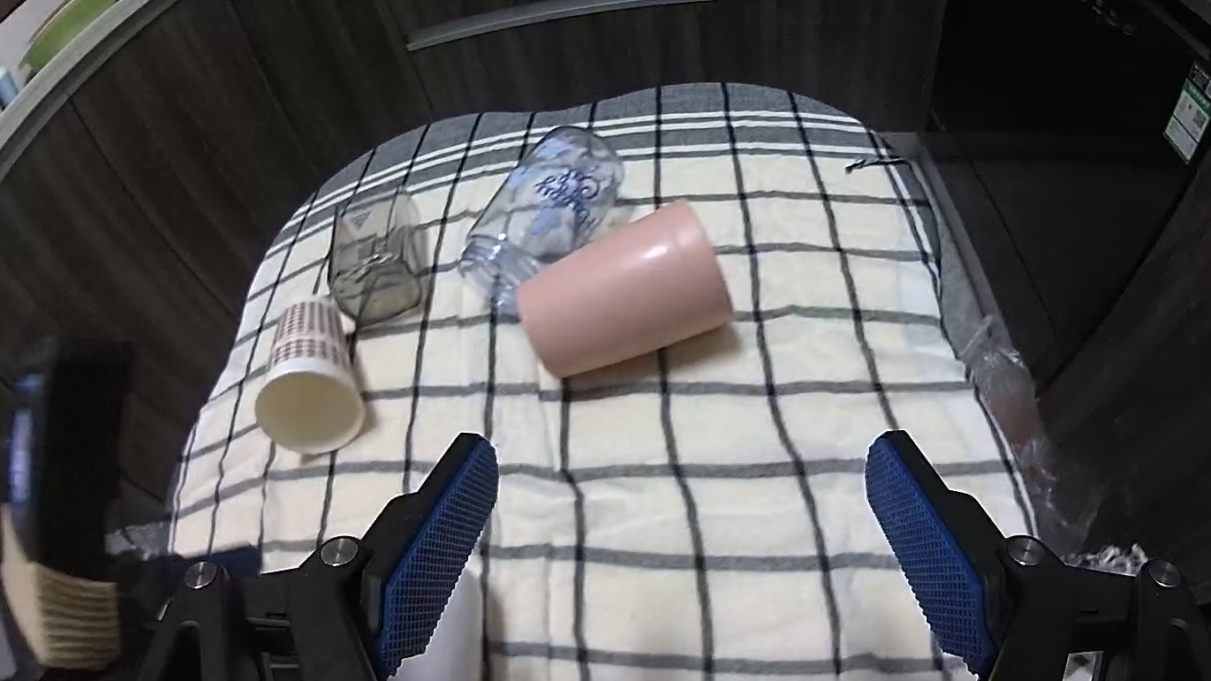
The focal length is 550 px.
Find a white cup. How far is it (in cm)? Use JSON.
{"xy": [307, 405], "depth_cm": 27.1}
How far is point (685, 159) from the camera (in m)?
0.432
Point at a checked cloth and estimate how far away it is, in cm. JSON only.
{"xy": [709, 645], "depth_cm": 21.5}
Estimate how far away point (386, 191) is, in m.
0.464
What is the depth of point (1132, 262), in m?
0.430
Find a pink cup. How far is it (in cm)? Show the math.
Location: (646, 286)
Endpoints: (528, 336), (715, 256)
Apparent size = sqrt((715 - 528)^2 + (336 - 256)^2) = 203 px
Real size ≈ 10.5 cm
Depth = focal length * real size / apparent size = 550 * 10.5 / 203 = 28.4 cm
